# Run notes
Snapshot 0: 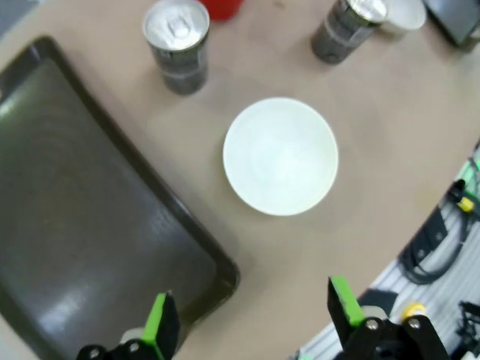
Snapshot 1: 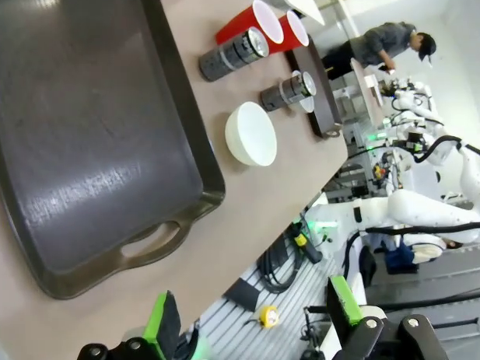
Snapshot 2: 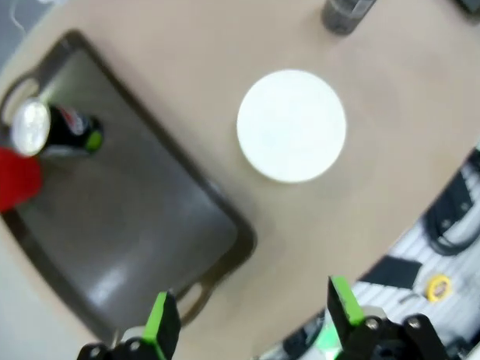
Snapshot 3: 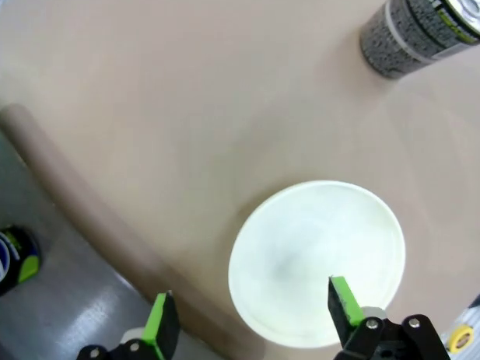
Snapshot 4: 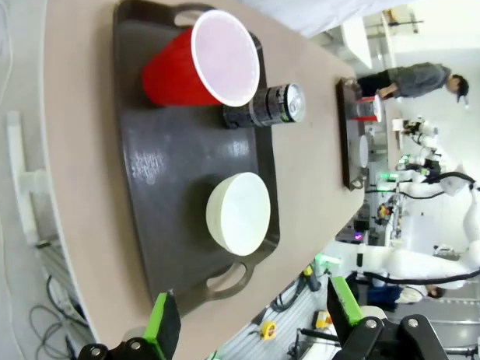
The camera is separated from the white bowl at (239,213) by 37cm.
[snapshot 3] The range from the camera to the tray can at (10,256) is 16cm.
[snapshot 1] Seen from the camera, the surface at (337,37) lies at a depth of 357cm.
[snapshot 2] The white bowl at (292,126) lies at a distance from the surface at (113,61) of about 25cm.
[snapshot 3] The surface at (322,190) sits 15cm from the camera.
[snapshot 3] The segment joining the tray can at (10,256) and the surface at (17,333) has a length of 16cm.
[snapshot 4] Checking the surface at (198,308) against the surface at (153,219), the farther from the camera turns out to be the surface at (198,308).
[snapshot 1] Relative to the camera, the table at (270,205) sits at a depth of 55cm.
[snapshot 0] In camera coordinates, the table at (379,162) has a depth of 33cm.
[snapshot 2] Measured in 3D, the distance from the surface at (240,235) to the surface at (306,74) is 20cm.
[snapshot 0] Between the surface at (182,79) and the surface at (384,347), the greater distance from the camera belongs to the surface at (182,79).
